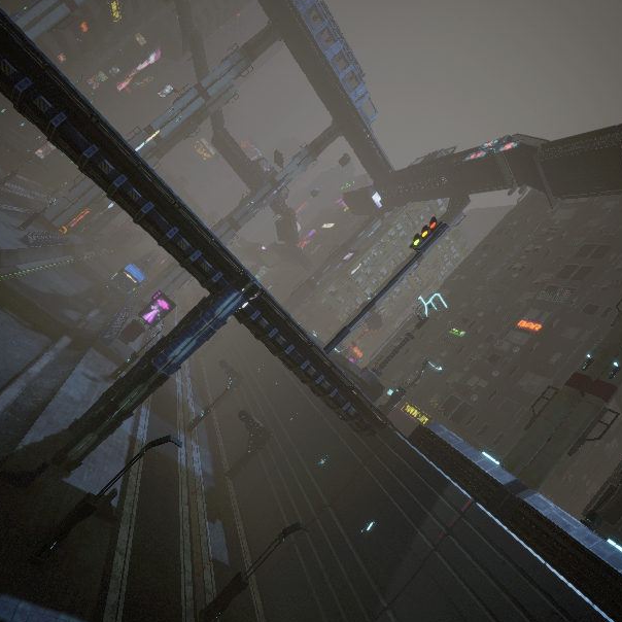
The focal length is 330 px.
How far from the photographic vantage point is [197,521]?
19114 millimetres

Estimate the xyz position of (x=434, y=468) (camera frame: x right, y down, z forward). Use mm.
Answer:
(6402, 8185, 17226)

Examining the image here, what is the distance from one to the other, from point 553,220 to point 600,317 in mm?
15450

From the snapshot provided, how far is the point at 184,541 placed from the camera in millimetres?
17054

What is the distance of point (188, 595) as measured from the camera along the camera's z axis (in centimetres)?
1454

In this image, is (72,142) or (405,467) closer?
(72,142)

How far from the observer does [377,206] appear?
6010cm

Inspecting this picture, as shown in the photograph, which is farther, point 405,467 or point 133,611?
point 405,467

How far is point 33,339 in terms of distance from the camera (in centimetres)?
2275

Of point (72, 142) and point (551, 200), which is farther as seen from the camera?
point (551, 200)

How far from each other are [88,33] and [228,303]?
70.5m

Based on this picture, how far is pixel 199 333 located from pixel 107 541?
9.31 metres

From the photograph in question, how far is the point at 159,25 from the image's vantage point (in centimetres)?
7811

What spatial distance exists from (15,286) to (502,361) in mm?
42508

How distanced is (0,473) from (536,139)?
144 ft

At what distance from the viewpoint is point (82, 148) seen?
12.5 meters

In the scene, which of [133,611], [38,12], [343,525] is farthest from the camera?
[38,12]

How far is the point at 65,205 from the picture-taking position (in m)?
42.0

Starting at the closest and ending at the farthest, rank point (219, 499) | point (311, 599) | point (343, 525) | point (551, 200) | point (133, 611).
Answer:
1. point (133, 611)
2. point (311, 599)
3. point (343, 525)
4. point (219, 499)
5. point (551, 200)

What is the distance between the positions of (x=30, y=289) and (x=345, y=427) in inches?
1142

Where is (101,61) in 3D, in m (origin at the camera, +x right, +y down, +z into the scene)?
(-45.67, -54.37, 71.36)

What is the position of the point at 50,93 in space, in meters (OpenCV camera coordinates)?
(-9.36, -7.83, 11.75)

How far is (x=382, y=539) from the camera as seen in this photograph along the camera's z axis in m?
16.5
